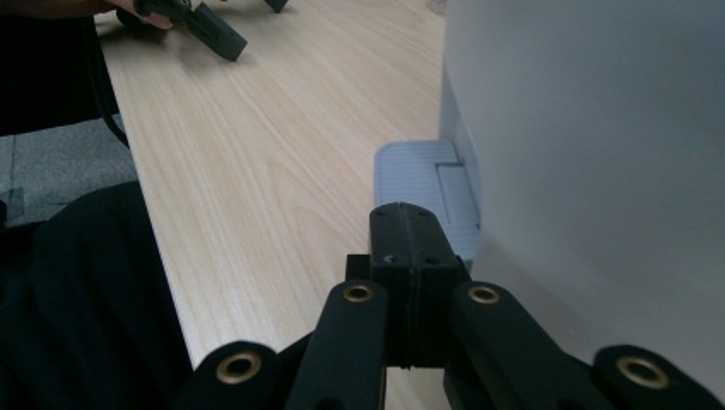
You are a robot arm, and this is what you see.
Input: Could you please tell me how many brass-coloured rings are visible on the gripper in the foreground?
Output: There are four brass-coloured rings visible on the gripper.
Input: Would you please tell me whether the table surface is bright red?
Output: No, the table surface is a light wood colour.
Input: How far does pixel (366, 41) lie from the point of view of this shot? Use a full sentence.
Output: Seen from the camera, pixel (366, 41) lies at a depth of 308 mm.
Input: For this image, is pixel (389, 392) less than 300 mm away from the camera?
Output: yep
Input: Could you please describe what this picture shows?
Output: A black gripper is held over a light wood-grain table, facing a grey pedal-like part at the base of a large pale object, with dark clothing at the left and another dark device at the upper left.
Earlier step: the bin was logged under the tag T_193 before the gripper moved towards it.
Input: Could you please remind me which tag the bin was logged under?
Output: The bin was logged under the tag T_193.
